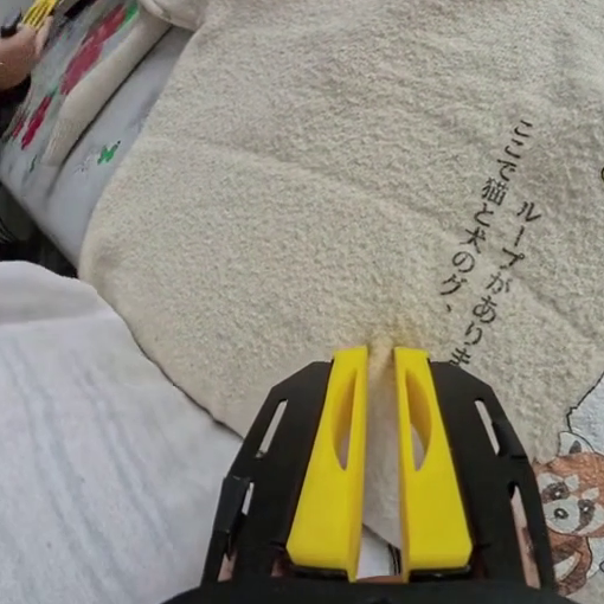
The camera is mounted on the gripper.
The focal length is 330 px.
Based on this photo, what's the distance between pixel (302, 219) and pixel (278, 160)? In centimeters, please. ~4.9cm
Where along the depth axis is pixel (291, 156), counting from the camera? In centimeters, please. ~20.7cm
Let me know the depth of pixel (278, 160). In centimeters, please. ~21.1cm
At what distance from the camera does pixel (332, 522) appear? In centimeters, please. ~5.8cm
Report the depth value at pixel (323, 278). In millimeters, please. ~186mm
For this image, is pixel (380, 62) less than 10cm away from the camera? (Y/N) N
